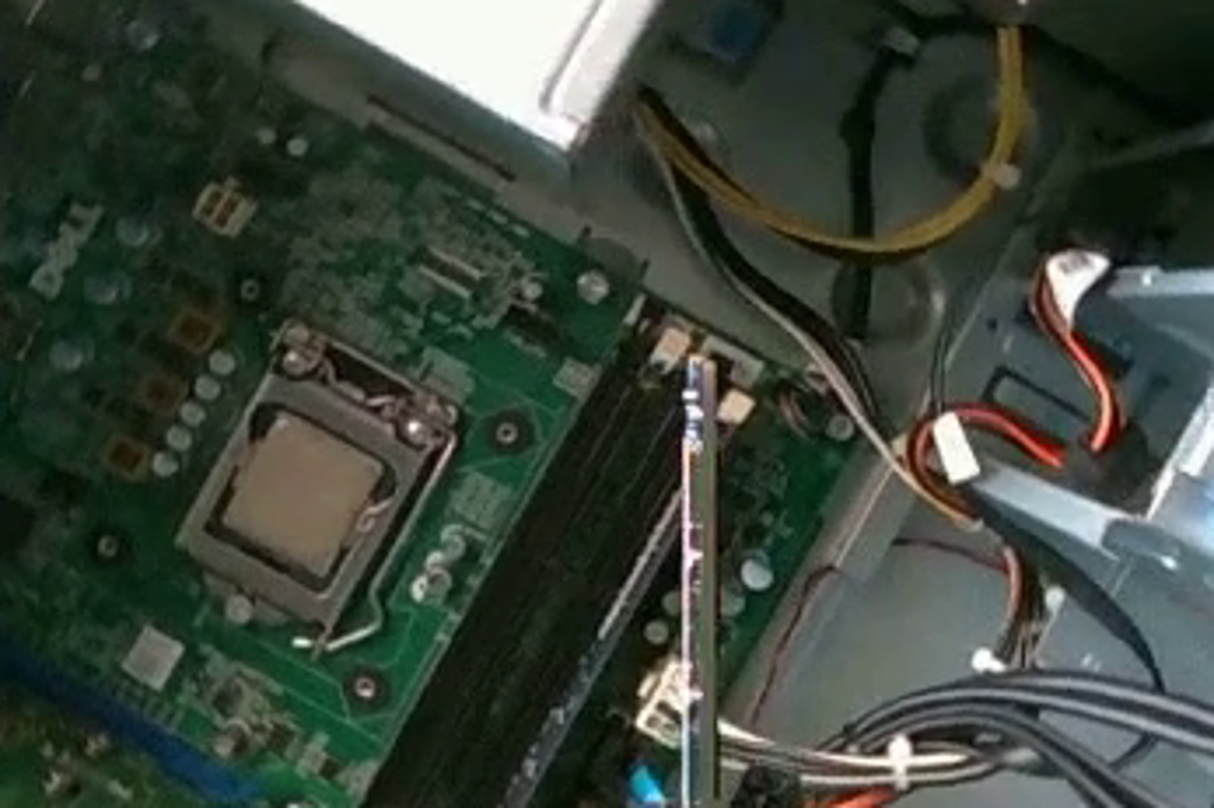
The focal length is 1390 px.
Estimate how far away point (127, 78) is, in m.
0.352
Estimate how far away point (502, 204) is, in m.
0.361
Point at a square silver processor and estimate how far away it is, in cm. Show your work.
Pixel: (334, 452)
Opposite edges: (255, 604), (379, 365)
Size in the image = sqrt((379 - 255)**2 + (604 - 365)**2) = 269 px
True size ~ 6.8 cm
Depth = focal length * true size / size in the image = 1390 * 6.8 / 269 = 35.1 cm
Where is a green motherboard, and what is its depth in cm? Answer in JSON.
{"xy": [1, 610], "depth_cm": 35.2}
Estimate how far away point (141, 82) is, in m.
0.352
